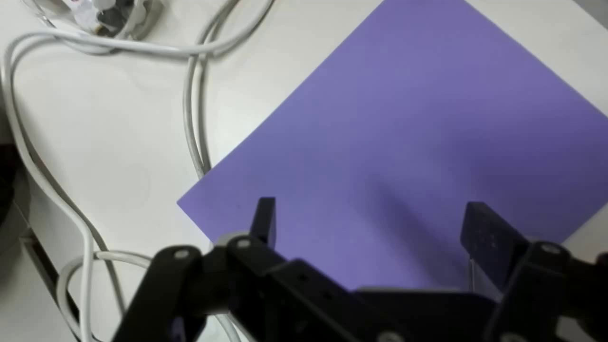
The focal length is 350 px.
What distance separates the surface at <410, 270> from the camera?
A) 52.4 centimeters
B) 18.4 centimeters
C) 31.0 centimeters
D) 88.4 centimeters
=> C
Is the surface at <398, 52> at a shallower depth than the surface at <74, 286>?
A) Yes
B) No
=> A
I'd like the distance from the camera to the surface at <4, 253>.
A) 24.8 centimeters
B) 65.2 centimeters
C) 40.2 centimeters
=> C
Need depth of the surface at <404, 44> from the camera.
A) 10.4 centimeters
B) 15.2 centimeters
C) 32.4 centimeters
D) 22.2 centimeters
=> C
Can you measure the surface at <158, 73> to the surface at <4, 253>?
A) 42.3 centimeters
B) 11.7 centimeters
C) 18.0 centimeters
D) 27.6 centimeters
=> D
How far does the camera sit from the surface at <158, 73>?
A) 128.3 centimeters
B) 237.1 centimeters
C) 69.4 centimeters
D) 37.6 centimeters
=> D
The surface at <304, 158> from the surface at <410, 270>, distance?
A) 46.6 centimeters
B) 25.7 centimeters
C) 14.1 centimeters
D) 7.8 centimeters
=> C
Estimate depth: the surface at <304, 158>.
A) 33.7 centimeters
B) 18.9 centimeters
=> A
